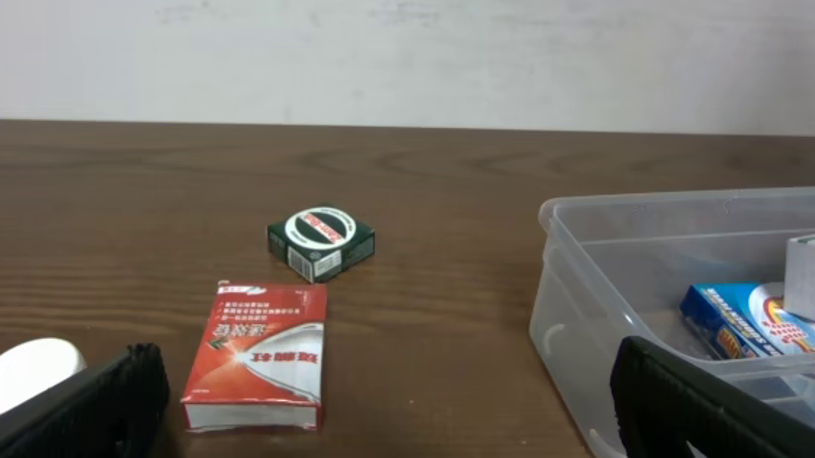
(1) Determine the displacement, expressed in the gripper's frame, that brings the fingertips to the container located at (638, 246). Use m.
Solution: Right 0.174 meters / down 0.096 meters / forward 0.199 meters.
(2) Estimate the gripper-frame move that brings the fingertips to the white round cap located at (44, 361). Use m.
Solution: Left 0.118 meters / down 0.052 meters / forward 0.052 meters.
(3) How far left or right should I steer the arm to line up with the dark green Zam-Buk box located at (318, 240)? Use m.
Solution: Left 0.047 meters.
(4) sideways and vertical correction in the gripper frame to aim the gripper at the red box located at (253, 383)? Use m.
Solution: Left 0.066 meters / down 0.125 meters.
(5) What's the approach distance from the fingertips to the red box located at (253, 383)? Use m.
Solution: 0.109 meters.
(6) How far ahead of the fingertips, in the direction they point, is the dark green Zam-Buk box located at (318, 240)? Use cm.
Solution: 24.1 centimeters.
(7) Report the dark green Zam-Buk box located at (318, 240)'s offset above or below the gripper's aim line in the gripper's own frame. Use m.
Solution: Down 0.117 meters.
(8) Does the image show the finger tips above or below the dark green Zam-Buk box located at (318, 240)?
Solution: Below.
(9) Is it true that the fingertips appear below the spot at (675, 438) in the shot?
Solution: No.
